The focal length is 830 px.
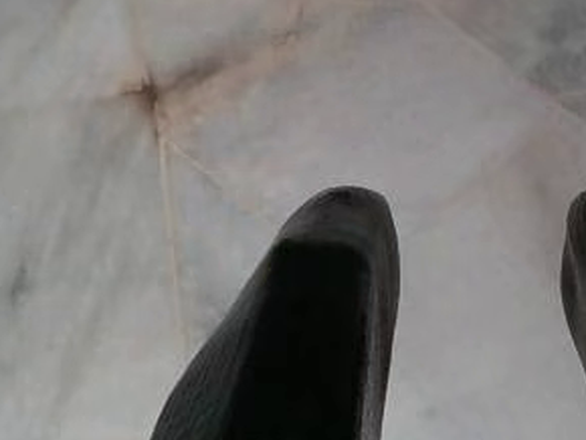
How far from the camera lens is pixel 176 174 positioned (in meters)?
0.78

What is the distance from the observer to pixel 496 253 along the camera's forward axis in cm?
67.8

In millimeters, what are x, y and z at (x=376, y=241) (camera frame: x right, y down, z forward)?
(9, 2, 83)

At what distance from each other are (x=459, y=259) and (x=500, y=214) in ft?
0.17

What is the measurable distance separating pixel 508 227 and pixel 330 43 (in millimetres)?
231

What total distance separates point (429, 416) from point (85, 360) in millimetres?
329

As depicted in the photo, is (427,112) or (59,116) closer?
(427,112)

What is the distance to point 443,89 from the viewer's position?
69.9 cm

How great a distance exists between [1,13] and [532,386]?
25.22 inches

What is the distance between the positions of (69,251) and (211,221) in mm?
149

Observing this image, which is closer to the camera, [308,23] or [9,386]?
[308,23]

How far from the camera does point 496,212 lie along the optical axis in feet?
2.23

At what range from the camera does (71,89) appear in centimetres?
83.2

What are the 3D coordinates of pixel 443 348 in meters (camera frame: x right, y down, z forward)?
(0.128, 0.109, 0.691)

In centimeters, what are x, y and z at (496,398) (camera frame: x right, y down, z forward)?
(16.9, 14.9, 67.4)

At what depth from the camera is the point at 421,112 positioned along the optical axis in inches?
27.72

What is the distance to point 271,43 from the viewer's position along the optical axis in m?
0.76

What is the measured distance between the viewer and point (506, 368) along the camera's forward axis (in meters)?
0.67

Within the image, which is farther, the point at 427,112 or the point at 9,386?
the point at 9,386

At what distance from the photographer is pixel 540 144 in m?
0.67

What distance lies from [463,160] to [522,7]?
0.472ft
